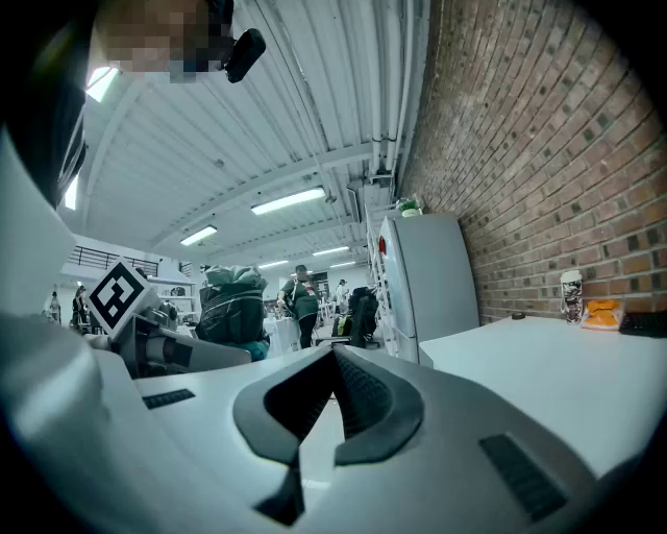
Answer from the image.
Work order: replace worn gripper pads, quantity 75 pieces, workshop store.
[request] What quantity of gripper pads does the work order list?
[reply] 75 pieces
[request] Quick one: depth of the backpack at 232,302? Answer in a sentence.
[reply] Its depth is about 16 cm.
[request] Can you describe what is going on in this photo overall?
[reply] A gripper's dark-padded jaws are in the foreground of a large indoor workspace with a brick wall, a ribbed ceiling and strip lights. A white table with a few items on it is on the right, near a tall pale fridge-like unit. People, bags and equipment are visible in the background.
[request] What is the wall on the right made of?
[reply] Brick
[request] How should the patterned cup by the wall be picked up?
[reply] Grip its sides gently and keep it upright.
